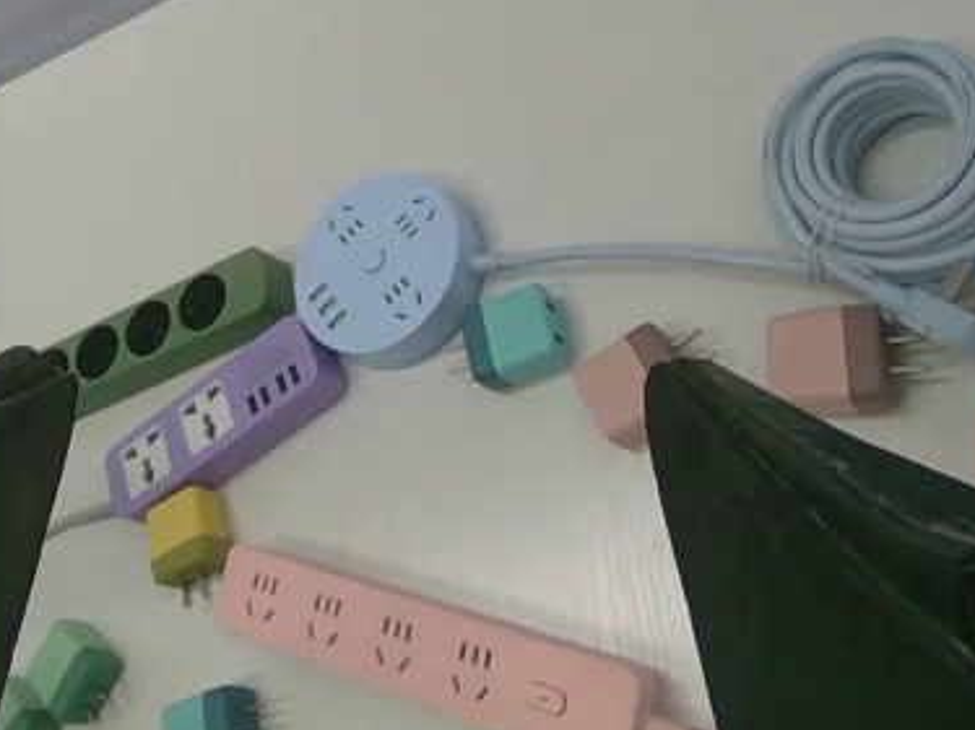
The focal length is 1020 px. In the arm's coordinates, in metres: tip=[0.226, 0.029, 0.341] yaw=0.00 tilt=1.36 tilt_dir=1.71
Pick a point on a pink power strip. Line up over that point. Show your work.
Pink power strip: pixel (562, 697)
Going straight down, the gripper lands at: (836, 589)
Error right in the image ≈ -0.107 m
Error up in the image ≈ -0.039 m
Image right, in the arm's axes = (cos(yaw), sin(yaw)) = (cos(0.00), sin(0.00)) = (1.000, 0.000)
Image up, in the arm's axes = (-sin(yaw), cos(yaw)) = (0.000, 1.000)
Move = error right × image right + error up × image up = -0.107 × (1.000, 0.000) + (-0.039) × (0.000, 1.000) = (-0.107, -0.039) m
New position = tip + move = (0.226, 0.029) + (-0.107, -0.039) = (0.119, -0.010) m
Distance to move = √((-0.107)² + (-0.039)²) = 0.114 m
Already lined up (within 0.02 m)? 0.114 ≥ 0.02, so no
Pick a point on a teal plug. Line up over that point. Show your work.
Teal plug: pixel (516, 333)
Going straight down, the gripper lands at: (836, 589)
Error right in the image ≈ -0.122 m
Error up in the image ≈ 0.125 m
Image right, in the arm's axes = (cos(yaw), sin(yaw)) = (cos(0.00), sin(0.00)) = (1.000, 0.000)
Image up, in the arm's axes = (-sin(yaw), cos(yaw)) = (0.000, 1.000)
Move = error right × image right + error up × image up = -0.122 × (1.000, 0.000) + 0.125 × (0.000, 1.000) = (-0.122, 0.125) m
New position = tip + move = (0.226, 0.029) + (-0.122, 0.125) = (0.104, 0.154) m
Distance to move = √((-0.122)² + 0.125²) = 0.175 m
Already lined up (within 0.02 m)? 0.175 ≥ 0.02, so no
